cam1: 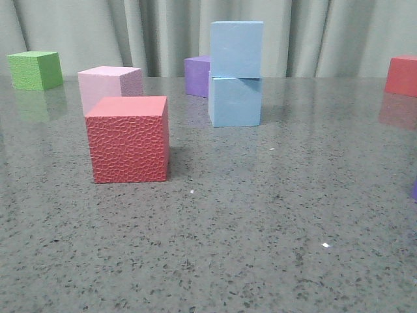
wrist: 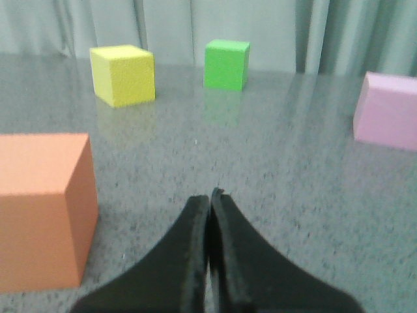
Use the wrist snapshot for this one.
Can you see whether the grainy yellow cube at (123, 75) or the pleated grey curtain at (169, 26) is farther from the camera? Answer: The pleated grey curtain.
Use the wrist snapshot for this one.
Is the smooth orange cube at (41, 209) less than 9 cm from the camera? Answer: No.
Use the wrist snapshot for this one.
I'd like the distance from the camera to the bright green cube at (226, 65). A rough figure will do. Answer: 48 cm.
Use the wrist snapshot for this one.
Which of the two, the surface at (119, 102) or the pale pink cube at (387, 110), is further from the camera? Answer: The surface at (119, 102).
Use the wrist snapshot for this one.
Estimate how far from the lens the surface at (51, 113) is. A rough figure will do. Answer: 39 cm.
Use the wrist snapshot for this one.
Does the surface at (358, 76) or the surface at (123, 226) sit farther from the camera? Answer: The surface at (358, 76).
